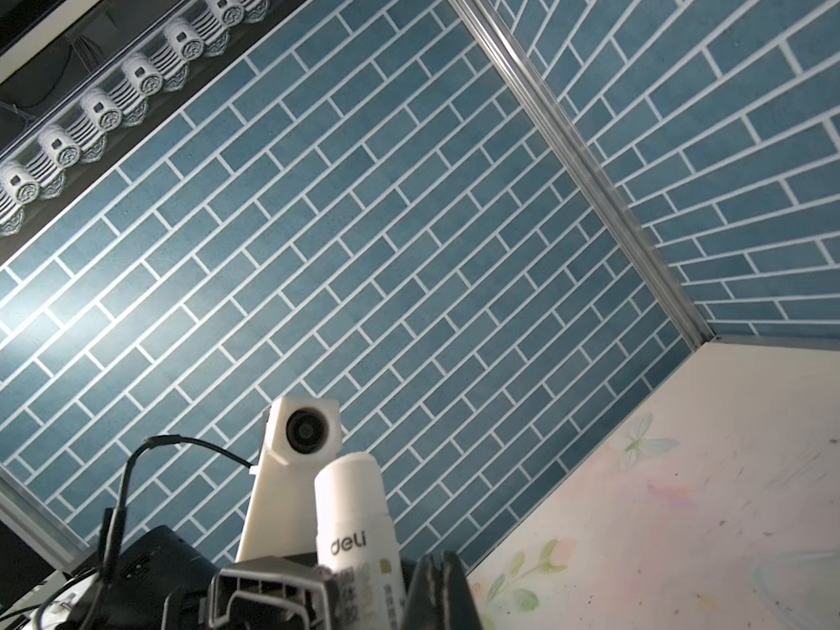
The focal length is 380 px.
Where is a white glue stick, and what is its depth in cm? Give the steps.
Location: (355, 530)
Edges: (332, 570), (399, 560)
Span in pixels = √((399 − 332)² + (570 − 560)²) = 68 px
Actual span ≈ 2.0 cm
Depth = focal length × actual span ÷ span in pixels = 380 × 2.0 ÷ 68 = 11.2 cm
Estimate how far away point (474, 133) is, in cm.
65.5
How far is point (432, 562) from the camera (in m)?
0.089
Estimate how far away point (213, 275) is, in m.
0.613
